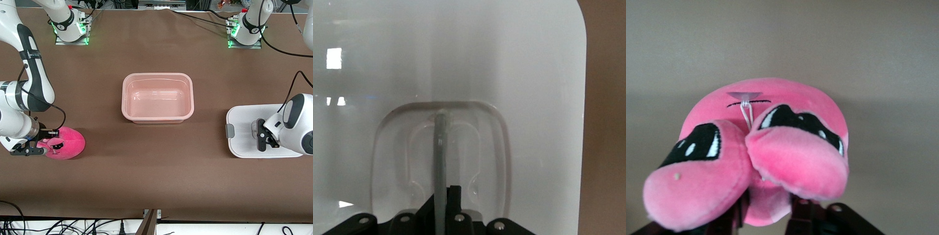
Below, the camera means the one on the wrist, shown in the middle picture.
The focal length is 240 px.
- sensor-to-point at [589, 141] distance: 0.399 meters
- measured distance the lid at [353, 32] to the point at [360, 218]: 0.155 meters
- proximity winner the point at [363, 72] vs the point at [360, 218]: the point at [360, 218]
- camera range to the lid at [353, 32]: 0.199 meters
